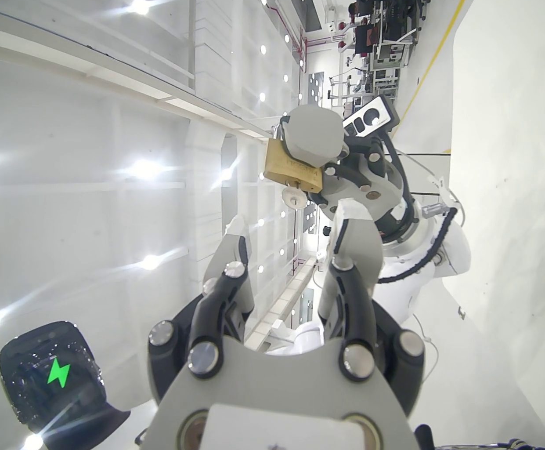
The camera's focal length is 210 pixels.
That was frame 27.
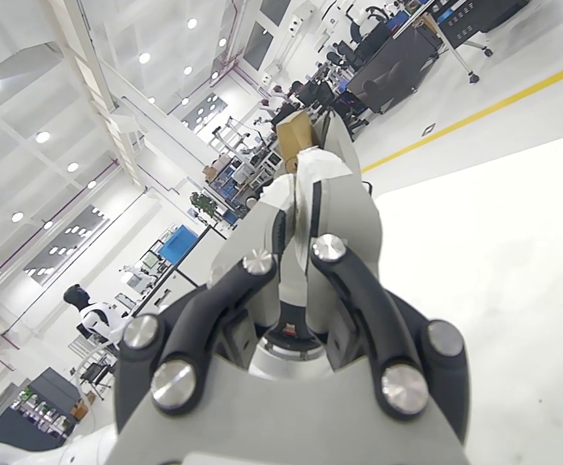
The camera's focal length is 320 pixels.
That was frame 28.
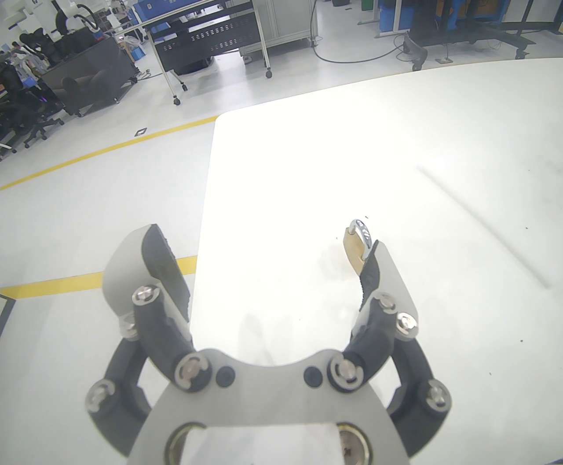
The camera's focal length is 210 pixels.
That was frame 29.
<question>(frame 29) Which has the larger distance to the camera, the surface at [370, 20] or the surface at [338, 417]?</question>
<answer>the surface at [370, 20]</answer>
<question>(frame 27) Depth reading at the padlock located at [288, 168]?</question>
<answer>around 6.5 in</answer>
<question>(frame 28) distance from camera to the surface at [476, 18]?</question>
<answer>around 86.9 in</answer>
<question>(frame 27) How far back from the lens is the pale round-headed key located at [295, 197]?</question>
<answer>around 7.0 in</answer>
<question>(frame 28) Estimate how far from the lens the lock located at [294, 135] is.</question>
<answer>around 6.6 in</answer>
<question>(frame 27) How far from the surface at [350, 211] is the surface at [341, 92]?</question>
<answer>around 270.6 in</answer>
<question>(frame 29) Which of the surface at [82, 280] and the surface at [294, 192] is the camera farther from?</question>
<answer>the surface at [82, 280]</answer>
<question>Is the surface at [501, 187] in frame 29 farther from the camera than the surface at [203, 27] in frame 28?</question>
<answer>no</answer>
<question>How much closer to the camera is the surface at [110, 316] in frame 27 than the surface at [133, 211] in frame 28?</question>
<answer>164.6 in</answer>
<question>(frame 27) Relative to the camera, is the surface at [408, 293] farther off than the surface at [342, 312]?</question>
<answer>yes</answer>
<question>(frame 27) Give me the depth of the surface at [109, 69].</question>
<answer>around 80.5 in</answer>
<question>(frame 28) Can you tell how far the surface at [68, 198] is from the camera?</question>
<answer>around 253.3 in</answer>
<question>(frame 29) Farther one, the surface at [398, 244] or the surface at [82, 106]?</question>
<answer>the surface at [82, 106]</answer>
